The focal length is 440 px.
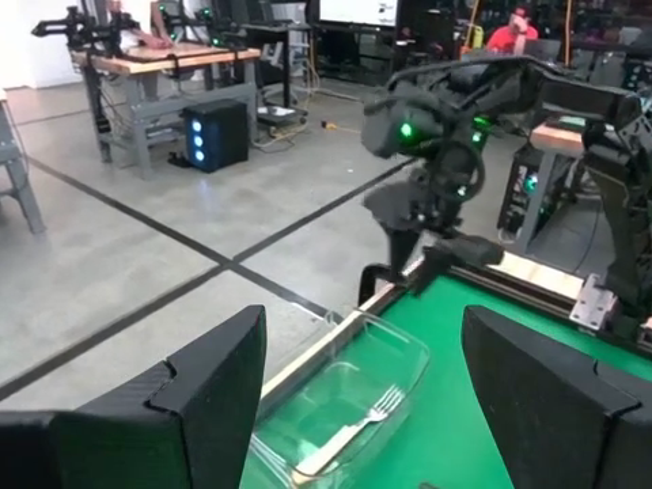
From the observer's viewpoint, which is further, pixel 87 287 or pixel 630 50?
pixel 630 50

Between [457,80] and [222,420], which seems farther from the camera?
[457,80]

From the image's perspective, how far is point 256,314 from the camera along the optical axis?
99mm

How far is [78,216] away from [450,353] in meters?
2.741

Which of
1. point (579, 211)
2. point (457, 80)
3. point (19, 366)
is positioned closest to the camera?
point (457, 80)

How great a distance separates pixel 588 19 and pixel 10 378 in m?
5.088

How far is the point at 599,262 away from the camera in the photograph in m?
2.346

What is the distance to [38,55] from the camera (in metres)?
4.966

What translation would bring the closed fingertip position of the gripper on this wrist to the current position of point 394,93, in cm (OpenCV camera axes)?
(6.0, -17.6, 34.3)

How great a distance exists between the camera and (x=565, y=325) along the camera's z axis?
2.656ft

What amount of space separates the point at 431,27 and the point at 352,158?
1.452m

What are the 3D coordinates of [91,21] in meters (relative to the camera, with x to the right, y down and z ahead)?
(-1.617, -1.542, 3.016)

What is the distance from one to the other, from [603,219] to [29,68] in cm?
585.7

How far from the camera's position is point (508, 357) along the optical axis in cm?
8.4

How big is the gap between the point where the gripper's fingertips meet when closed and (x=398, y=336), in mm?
546

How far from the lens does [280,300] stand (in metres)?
2.164

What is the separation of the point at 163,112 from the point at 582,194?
296.2cm

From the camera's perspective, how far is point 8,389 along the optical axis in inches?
64.17

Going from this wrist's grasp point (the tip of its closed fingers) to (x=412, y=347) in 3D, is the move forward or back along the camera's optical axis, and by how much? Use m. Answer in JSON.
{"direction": "forward", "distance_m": 0.508}

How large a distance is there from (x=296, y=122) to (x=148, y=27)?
1658mm

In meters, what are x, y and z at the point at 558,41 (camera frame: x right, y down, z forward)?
(2.119, -1.849, 3.990)

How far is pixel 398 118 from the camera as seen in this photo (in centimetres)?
44.0

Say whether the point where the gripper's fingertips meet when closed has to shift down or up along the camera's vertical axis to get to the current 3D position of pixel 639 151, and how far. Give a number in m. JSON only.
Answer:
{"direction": "up", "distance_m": 0.135}

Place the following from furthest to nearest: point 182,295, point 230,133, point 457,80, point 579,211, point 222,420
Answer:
point 230,133 → point 579,211 → point 182,295 → point 457,80 → point 222,420

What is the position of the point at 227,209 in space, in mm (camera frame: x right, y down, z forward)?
(-661, -232, 2954)

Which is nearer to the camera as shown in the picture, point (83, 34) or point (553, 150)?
point (553, 150)

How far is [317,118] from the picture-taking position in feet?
15.841
